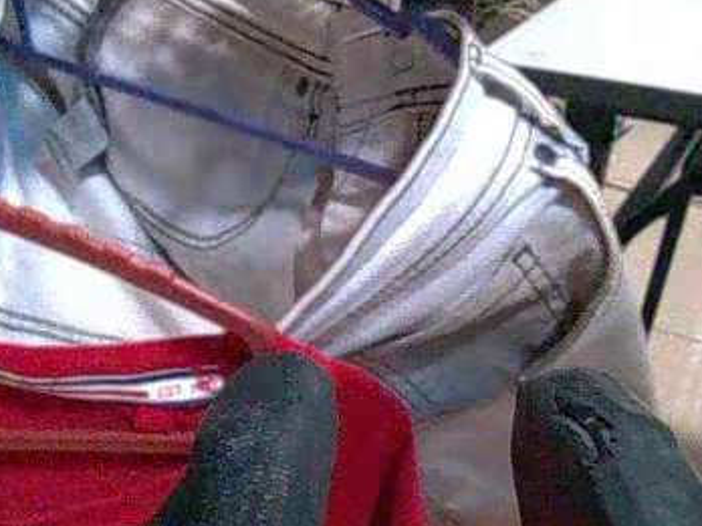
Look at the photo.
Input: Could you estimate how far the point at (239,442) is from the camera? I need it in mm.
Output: 73 millimetres.
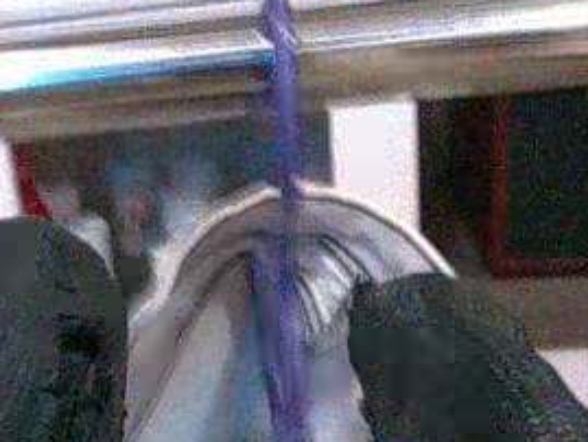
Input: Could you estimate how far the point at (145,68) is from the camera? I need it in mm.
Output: 180 millimetres.
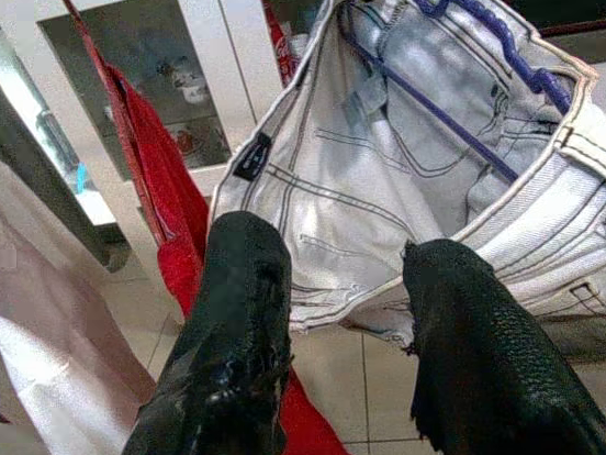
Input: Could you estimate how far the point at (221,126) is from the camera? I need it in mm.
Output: 897 millimetres.
